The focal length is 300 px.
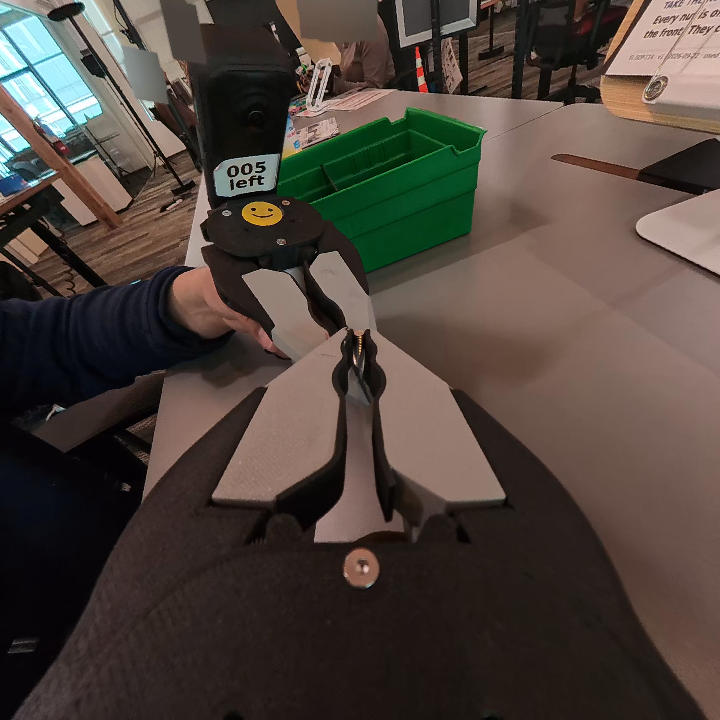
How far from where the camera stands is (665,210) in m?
0.290

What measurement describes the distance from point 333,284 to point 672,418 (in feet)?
0.711

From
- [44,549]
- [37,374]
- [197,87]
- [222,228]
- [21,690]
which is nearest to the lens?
[197,87]

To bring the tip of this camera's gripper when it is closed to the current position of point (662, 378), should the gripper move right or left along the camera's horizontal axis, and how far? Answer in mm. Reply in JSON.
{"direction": "right", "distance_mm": 196}

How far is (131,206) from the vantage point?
4770 mm

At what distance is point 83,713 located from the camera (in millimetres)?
36

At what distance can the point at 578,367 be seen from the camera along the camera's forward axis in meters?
0.216

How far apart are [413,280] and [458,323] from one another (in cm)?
8.6

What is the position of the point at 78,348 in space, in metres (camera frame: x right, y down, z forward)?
(-0.311, -0.013, 0.334)

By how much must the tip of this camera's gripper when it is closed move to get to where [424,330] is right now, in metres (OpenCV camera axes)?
(0.061, -0.014, 0.130)

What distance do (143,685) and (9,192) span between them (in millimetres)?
2953

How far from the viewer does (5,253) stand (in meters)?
1.459

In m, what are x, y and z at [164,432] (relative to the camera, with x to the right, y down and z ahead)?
(-0.188, 0.070, 0.290)

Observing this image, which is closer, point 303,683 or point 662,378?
point 303,683

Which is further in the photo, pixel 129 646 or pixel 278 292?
pixel 278 292

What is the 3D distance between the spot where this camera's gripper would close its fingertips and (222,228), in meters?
0.112

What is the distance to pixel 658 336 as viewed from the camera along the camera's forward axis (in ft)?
0.704

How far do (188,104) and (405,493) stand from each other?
15.046 ft

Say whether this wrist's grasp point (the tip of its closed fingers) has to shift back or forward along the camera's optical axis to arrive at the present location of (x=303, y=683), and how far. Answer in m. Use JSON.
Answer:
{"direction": "back", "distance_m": 0.114}

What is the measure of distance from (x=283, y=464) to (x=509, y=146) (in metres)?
0.627

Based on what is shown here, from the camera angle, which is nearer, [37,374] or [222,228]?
[222,228]

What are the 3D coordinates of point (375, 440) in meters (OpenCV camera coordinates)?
(0.004, 0.021, 0.078)

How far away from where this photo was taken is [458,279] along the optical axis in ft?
1.036

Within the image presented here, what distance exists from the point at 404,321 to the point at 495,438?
0.227 m

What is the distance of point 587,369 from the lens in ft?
0.700

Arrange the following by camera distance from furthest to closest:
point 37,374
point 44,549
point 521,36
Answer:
point 521,36, point 37,374, point 44,549

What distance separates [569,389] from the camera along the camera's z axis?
0.683ft
